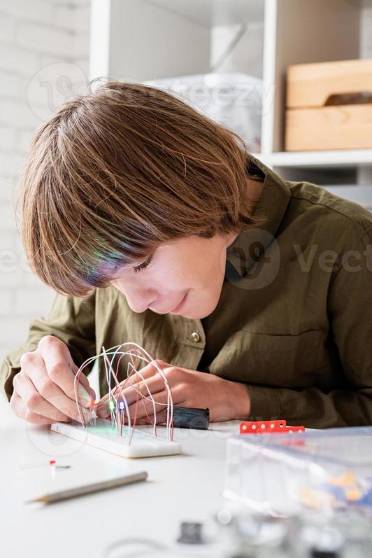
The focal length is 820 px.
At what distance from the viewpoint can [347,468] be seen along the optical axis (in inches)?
21.4

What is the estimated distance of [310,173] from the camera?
188 cm

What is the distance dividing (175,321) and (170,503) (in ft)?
1.83

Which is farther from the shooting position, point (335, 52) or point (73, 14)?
point (73, 14)

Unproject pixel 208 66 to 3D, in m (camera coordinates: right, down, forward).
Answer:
(0.06, -0.60, 2.31)

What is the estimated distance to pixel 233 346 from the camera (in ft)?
3.75

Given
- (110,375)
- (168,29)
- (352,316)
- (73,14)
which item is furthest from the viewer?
(73,14)

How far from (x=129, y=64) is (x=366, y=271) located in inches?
45.7

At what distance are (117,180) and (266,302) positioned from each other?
1.19ft

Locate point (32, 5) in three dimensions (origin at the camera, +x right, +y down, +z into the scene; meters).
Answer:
(-0.49, -0.87, 2.60)

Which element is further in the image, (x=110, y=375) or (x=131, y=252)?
(x=110, y=375)

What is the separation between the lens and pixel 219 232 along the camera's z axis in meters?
1.05

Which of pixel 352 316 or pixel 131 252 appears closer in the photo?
pixel 131 252

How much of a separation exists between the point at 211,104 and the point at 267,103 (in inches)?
6.3

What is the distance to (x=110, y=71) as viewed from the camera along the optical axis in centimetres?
201

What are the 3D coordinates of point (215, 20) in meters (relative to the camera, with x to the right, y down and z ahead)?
(0.08, -0.71, 2.24)

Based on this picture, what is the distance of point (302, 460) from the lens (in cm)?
55

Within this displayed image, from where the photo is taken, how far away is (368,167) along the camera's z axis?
1874 millimetres

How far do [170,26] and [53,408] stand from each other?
1.46 metres

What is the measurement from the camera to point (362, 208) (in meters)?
1.19

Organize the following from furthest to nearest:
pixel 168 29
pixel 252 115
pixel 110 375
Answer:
pixel 168 29
pixel 252 115
pixel 110 375

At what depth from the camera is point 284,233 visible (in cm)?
117

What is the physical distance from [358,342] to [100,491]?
1.76 ft
